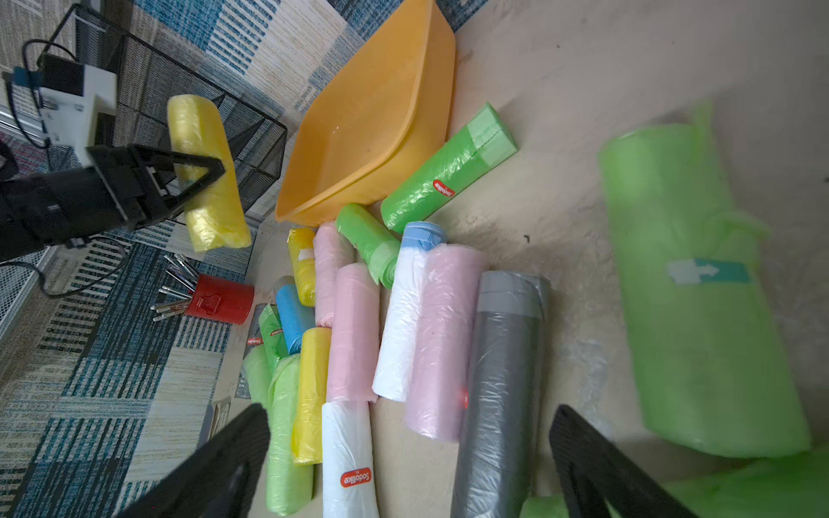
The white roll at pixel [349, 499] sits 208 mm from the gripper's fingertips.
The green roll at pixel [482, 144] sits 222 mm from the gripper's fingertips.
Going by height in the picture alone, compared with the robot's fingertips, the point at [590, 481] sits lower.
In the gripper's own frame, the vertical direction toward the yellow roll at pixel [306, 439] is down.
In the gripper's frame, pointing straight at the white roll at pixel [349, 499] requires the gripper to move down.
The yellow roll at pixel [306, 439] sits 259 mm from the gripper's fingertips.
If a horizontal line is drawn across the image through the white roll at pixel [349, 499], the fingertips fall above it.
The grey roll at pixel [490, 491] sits 111 mm from the gripper's fingertips.
